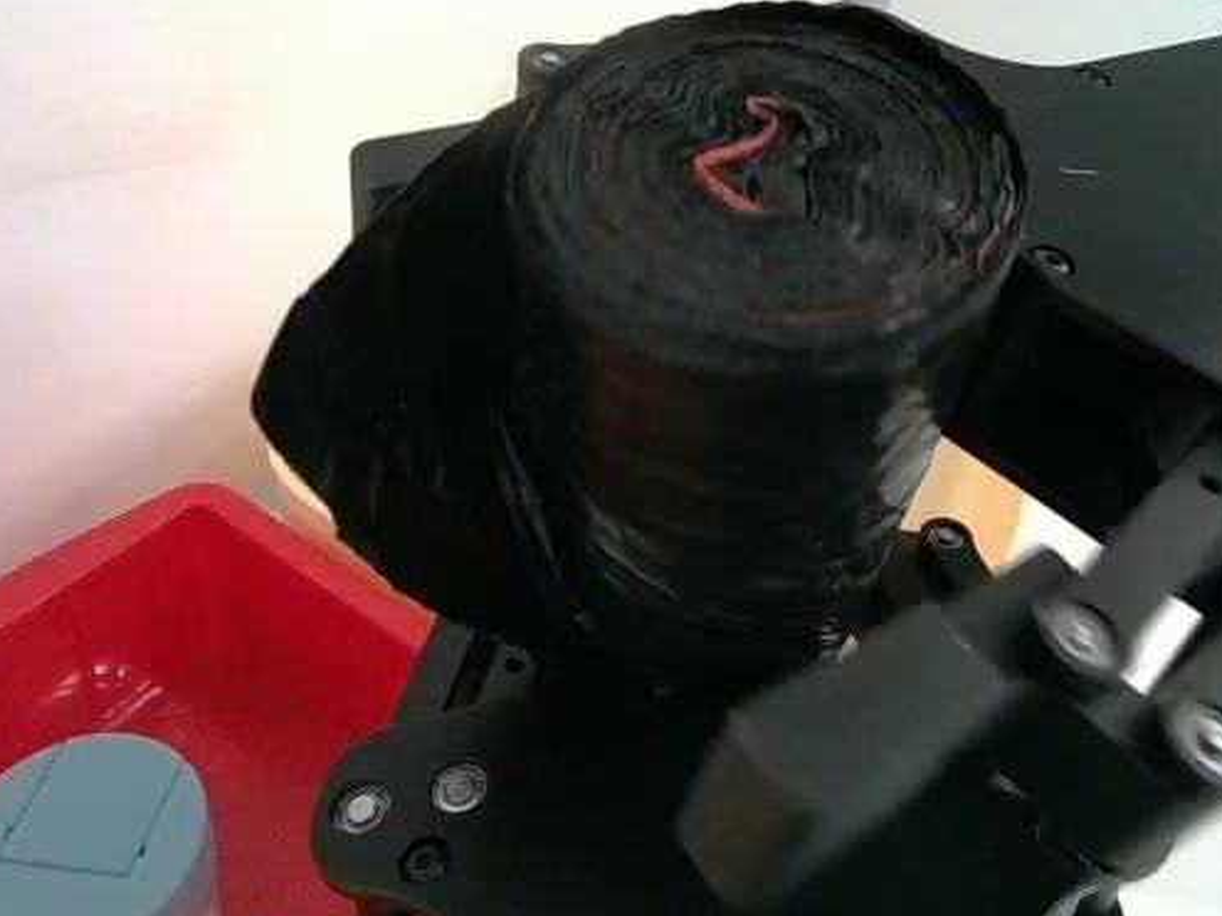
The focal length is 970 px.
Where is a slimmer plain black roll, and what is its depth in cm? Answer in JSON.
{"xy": [638, 351], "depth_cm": 7.2}
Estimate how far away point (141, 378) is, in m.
0.33
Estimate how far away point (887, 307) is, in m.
0.07
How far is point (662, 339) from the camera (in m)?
0.07
